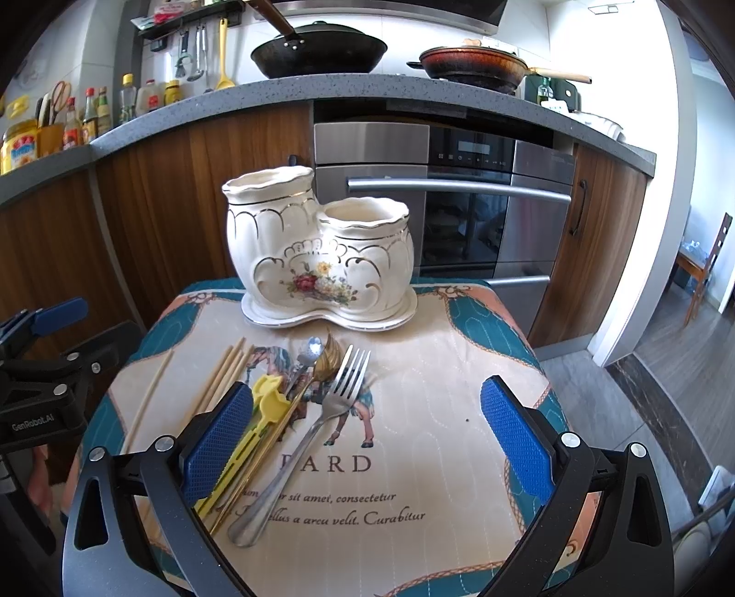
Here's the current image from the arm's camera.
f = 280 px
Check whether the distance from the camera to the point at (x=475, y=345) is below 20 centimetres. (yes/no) no
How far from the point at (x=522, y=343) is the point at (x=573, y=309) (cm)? 70.9
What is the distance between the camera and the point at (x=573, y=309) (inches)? 29.6
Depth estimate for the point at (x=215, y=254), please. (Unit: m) 0.484
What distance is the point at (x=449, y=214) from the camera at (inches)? 20.4
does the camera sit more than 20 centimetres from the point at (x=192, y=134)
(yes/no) yes
